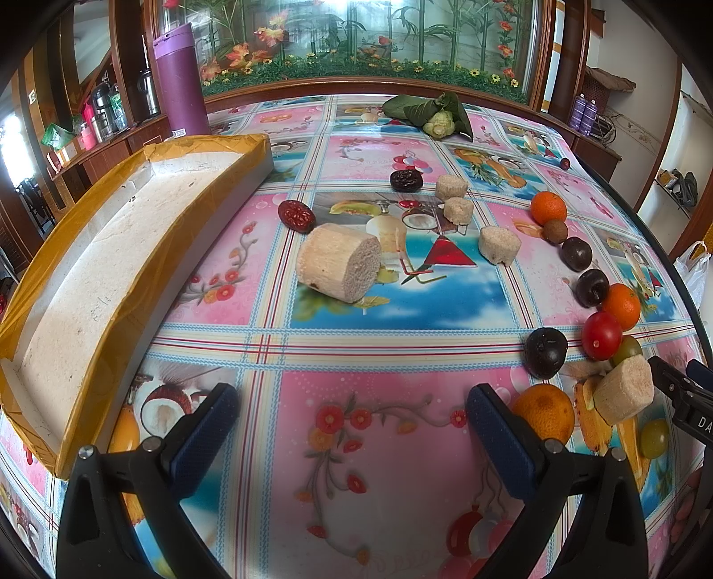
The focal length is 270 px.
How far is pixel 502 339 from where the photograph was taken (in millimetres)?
129

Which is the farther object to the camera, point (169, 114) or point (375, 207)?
point (169, 114)

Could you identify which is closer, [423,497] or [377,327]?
[423,497]

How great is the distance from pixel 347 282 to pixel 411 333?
0.131ft

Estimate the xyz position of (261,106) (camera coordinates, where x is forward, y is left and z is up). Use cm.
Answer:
(39.0, 16.8, 37.4)

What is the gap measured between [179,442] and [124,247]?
0.684 feet

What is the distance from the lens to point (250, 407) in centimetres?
10.9

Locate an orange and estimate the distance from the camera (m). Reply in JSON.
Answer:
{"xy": [544, 412], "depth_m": 0.079}

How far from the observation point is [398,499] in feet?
0.283

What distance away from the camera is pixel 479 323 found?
0.444ft

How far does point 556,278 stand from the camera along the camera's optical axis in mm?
156

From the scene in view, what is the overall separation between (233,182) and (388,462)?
19.6 centimetres

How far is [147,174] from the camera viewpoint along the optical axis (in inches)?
9.12

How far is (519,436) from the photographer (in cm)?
6.8

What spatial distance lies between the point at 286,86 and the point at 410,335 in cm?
121.2

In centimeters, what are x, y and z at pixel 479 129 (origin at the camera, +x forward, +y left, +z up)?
(34.5, -20.9, 29.3)

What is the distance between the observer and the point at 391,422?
0.106m

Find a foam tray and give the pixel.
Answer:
[116, 250]
